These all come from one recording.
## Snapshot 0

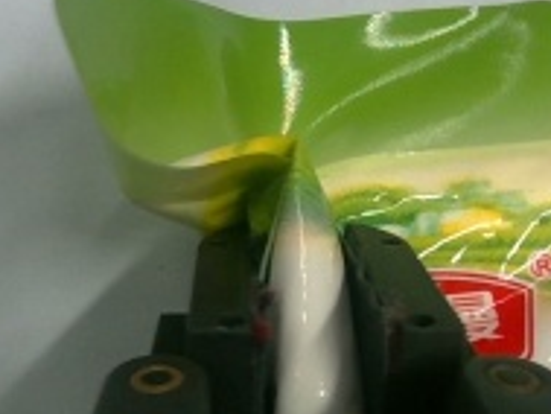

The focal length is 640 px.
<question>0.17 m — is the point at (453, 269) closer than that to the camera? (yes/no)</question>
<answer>yes</answer>
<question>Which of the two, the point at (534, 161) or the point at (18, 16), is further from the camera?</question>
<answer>the point at (18, 16)</answer>
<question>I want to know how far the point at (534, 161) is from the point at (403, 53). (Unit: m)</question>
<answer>0.027 m</answer>
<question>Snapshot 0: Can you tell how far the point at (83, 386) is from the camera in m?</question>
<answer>0.112 m</answer>
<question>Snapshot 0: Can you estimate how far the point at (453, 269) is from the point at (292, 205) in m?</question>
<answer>0.026 m</answer>
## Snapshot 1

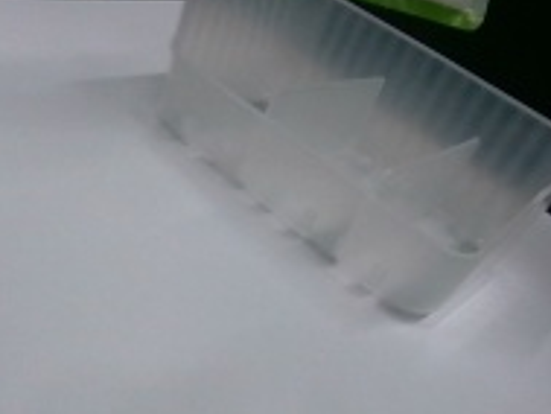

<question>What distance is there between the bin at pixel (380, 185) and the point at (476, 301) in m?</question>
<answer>0.105 m</answer>
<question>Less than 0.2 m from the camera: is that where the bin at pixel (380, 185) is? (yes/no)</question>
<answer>no</answer>
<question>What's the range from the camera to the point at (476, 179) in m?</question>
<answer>0.417 m</answer>
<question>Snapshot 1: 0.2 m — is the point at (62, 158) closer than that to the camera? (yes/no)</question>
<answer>no</answer>
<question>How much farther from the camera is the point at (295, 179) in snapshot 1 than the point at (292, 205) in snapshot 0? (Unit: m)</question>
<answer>0.258 m</answer>
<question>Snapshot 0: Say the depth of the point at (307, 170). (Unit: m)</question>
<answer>0.094 m</answer>
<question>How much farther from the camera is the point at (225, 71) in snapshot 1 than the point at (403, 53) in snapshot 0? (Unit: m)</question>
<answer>0.327 m</answer>
